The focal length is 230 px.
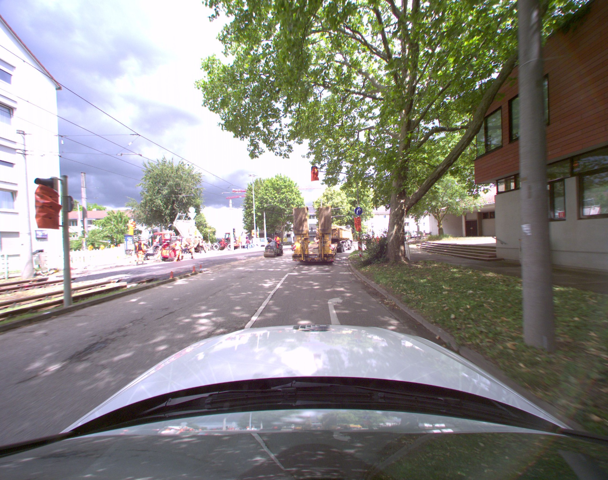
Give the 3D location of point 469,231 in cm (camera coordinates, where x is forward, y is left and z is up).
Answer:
(3520, -2500, 103)

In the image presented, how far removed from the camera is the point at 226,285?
25.9 feet

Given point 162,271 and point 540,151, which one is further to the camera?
point 162,271

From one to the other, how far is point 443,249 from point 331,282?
13.3 metres

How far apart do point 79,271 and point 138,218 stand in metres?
40.6

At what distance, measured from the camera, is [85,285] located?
9.30 meters

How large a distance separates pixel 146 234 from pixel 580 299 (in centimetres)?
6614

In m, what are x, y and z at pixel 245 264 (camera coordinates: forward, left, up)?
(14.53, 3.99, -1.64)

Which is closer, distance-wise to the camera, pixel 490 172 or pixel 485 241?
pixel 490 172

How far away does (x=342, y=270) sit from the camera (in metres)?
11.0

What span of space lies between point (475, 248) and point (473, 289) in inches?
422

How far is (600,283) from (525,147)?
243 inches

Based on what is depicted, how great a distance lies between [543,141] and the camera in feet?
8.64

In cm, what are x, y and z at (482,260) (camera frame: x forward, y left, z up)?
(1143, -876, -108)

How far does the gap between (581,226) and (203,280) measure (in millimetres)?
13956

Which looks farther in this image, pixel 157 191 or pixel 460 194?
pixel 157 191

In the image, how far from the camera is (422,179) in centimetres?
1030

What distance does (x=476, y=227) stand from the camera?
34.2 meters

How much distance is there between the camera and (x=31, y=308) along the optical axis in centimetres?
569

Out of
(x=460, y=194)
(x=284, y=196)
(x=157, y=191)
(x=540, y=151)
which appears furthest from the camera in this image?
(x=157, y=191)

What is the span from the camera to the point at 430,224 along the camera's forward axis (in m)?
35.9

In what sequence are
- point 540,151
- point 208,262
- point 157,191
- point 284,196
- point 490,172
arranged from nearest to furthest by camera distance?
point 540,151 < point 490,172 < point 208,262 < point 284,196 < point 157,191

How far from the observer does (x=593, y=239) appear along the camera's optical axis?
7622 millimetres
